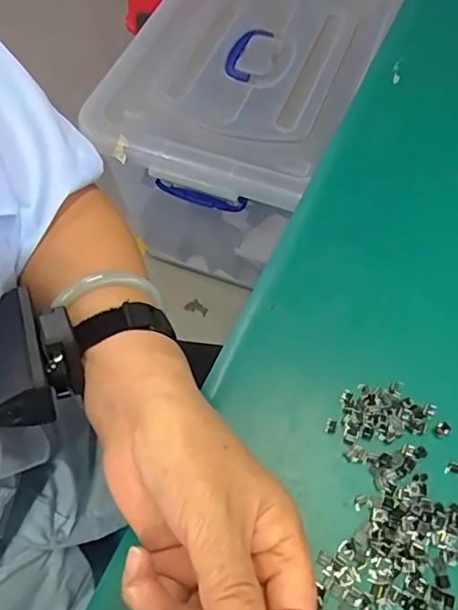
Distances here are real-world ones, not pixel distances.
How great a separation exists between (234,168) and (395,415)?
2.110 ft

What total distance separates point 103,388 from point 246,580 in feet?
0.364

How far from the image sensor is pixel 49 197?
1.038 ft

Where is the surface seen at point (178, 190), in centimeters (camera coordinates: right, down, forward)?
(-8.9, -20.1, 94.2)

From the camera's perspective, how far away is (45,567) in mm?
378

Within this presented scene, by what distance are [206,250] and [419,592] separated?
3.170ft

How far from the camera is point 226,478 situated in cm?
21.6

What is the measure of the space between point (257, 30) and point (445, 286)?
0.652 m

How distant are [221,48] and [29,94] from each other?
838 mm

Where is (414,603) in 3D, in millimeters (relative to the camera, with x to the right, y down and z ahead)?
(92, 148, 261)

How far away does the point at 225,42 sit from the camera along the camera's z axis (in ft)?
3.445

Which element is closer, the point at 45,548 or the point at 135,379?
the point at 135,379

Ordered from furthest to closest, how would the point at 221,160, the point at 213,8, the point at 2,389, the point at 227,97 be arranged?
the point at 213,8
the point at 227,97
the point at 221,160
the point at 2,389

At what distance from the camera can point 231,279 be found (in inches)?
47.20

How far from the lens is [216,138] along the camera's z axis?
91.5cm

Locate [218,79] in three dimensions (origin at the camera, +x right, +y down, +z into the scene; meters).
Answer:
(-0.020, -0.426, 1.010)

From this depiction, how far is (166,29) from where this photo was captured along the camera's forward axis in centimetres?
105.7

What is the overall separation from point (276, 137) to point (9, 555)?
0.750 m

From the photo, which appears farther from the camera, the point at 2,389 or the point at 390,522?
the point at 390,522

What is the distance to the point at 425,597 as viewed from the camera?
0.862ft

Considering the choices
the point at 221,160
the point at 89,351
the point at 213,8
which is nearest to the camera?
the point at 89,351

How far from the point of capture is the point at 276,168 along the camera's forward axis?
873 mm

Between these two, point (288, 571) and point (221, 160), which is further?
point (221, 160)
